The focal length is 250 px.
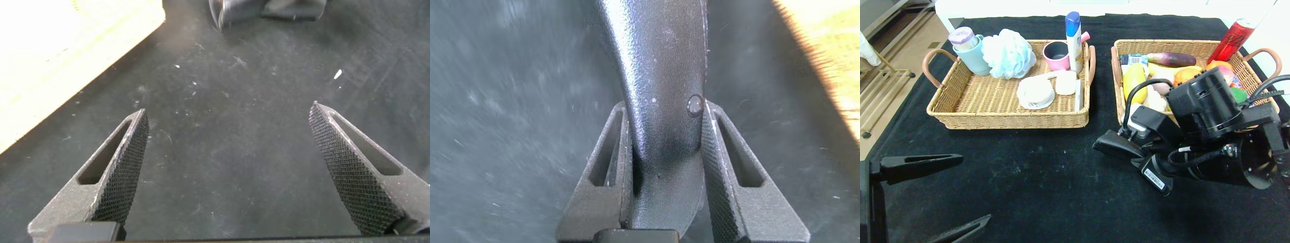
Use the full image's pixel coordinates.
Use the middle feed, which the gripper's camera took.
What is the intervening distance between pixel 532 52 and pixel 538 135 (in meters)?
0.051

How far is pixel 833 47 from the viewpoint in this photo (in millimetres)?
147

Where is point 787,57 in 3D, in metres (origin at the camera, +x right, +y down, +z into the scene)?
(0.096, -0.043, 0.165)

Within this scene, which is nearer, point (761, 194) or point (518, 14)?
point (761, 194)

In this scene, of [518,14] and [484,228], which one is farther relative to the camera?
[484,228]

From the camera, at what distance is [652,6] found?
0.265 ft

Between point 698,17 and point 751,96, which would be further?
point 751,96

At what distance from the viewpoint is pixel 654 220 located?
117 mm

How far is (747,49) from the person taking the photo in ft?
0.529

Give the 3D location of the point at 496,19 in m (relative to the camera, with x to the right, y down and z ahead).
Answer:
(-0.085, -0.058, 0.141)

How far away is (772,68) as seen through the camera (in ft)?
0.546

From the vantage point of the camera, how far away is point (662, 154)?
0.105 m

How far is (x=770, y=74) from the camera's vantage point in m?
0.167

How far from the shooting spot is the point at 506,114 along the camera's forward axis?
15.6 centimetres

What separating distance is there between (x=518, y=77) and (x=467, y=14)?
0.042m
